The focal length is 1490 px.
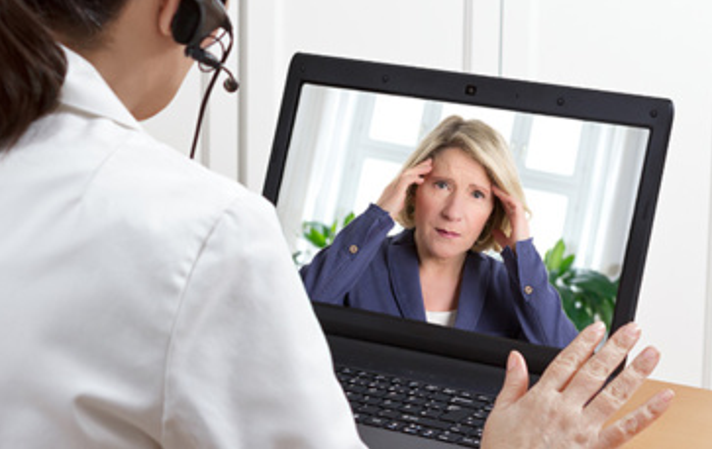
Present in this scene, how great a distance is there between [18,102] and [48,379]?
0.16m

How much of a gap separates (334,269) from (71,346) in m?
0.73

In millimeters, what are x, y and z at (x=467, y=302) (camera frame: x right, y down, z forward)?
(107, 75, 1447)

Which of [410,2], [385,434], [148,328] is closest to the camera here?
[148,328]

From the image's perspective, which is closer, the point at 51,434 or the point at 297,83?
the point at 51,434

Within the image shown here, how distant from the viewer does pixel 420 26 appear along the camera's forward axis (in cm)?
276

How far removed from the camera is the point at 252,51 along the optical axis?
274 cm

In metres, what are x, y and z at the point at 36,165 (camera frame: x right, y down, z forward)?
(-0.18, -0.03, 0.83)

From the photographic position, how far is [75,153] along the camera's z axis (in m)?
0.83

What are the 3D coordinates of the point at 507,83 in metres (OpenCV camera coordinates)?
(0.15, -0.14, 1.49)

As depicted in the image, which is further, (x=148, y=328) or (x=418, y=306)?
(x=418, y=306)

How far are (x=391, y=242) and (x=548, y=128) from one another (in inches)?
7.5

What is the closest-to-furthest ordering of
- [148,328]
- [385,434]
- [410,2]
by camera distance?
[148,328], [385,434], [410,2]

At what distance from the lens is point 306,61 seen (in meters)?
1.54

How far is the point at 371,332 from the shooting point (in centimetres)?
149

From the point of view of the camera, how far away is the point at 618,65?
9.16 feet

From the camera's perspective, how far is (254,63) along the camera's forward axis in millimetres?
2750

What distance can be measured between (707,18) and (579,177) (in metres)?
1.46

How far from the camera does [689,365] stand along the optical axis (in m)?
2.90

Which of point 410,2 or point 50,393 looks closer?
point 50,393

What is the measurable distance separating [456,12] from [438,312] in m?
1.39

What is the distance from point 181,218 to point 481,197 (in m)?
0.72

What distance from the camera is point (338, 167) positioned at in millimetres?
1498
